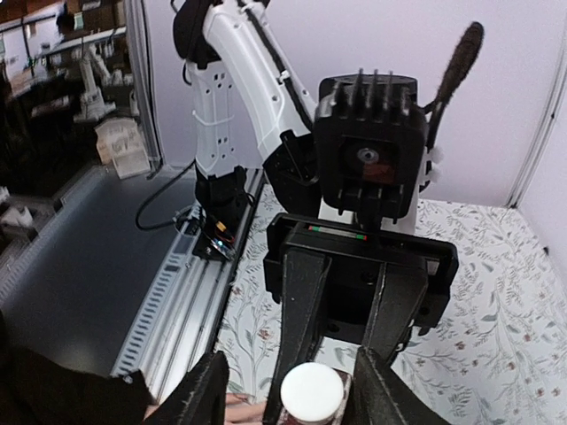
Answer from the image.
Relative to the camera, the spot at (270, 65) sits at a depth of 28 cm.
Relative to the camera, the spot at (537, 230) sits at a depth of 61 cm.
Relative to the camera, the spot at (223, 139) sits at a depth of 44 cm.
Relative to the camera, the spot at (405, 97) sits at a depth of 8 cm.
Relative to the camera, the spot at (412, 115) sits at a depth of 8 cm.
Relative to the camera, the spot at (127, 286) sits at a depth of 48 cm.
